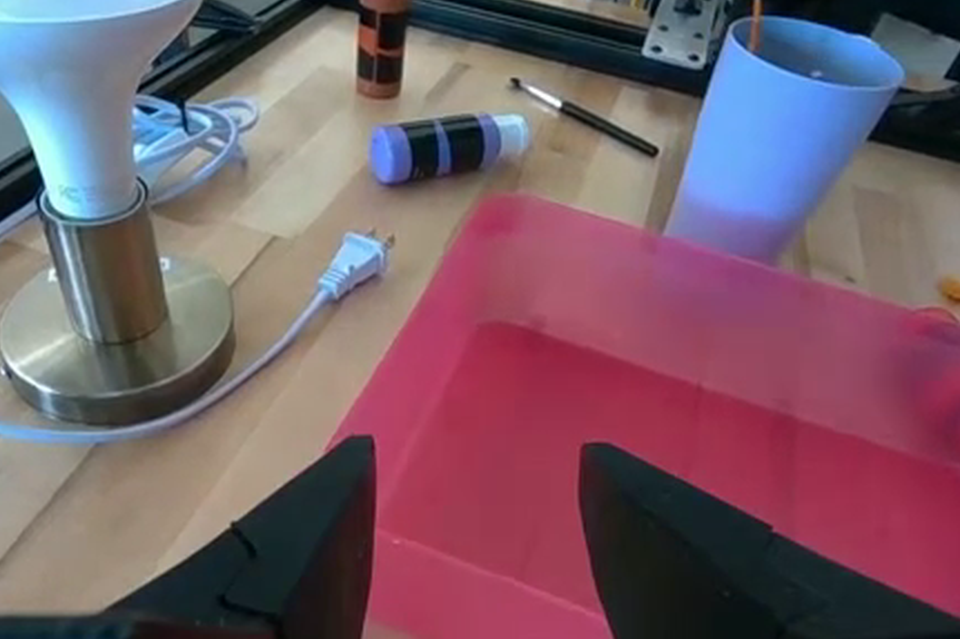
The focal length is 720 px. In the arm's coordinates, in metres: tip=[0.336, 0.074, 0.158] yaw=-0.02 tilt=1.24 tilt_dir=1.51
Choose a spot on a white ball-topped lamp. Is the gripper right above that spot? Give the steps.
White ball-topped lamp: pixel (54, 10)
Where the gripper would land: below the image
Gap right in the image ≈ -0.108 m
Gap up in the image ≈ 0.128 m
Image right, in the arm's axes = (cos(yaw), sin(yaw)) = (cos(-0.02), sin(-0.02)) = (1.000, -0.020)
Image up, in the arm's axes = (-sin(yaw), cos(yaw)) = (0.020, 1.000)
Move = gap right × image right + gap up × image up = -0.108 × (1.000, -0.020) + 0.128 × (0.020, 1.000) = (-0.105, 0.130) m
Goal = tip + move = (0.336, 0.074) + (-0.105, 0.130) = (0.231, 0.204) m
Length of the move = √((-0.105)² + 0.130²) = 0.167 m
Lined up (within 0.02 m)? 0.167 ≥ 0.02, so no
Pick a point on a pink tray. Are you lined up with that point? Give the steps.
Pink tray: pixel (593, 332)
Where the gripper would land: below the image
Gap right in the image ≈ 0.090 m
Gap up in the image ≈ 0.201 m
Image right, in the arm's axes = (cos(yaw), sin(yaw)) = (cos(-0.02), sin(-0.02)) = (1.000, -0.020)
Image up, in the arm's axes = (-sin(yaw), cos(yaw)) = (0.020, 1.000)
Move = gap right × image right + gap up × image up = 0.090 × (1.000, -0.020) + 0.201 × (0.020, 1.000) = (0.094, 0.199) m
Goal = tip + move = (0.336, 0.074) + (0.094, 0.199) = (0.430, 0.273) m
Length of the move = √(0.094² + 0.199²) = 0.220 m
Lined up (within 0.02 m)? 0.220 ≥ 0.02, so no
